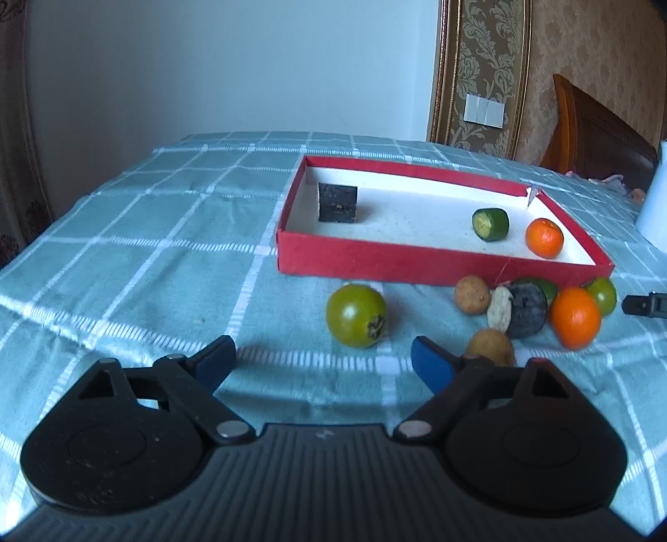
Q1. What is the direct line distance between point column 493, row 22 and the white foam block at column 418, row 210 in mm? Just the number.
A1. not in frame

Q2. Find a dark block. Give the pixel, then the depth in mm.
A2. column 338, row 203, 264 millimetres

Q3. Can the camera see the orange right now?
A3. yes

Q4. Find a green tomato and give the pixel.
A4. column 355, row 316

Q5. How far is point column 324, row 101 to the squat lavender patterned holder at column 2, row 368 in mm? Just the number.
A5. not in view

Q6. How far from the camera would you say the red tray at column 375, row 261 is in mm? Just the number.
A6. 206

